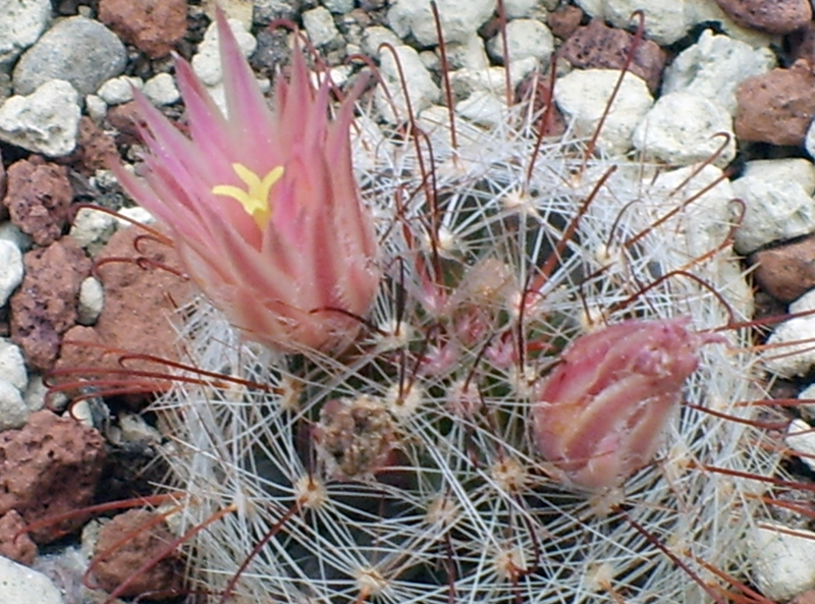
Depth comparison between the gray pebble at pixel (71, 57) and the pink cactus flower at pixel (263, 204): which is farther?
The gray pebble
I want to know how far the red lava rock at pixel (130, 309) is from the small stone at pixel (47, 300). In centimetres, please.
Approx. 0.6 cm
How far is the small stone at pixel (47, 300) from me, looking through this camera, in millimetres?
Approx. 134 mm
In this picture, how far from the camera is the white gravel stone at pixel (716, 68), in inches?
Approx. 5.9 in
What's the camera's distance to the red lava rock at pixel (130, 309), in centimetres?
Approx. 13.6 cm
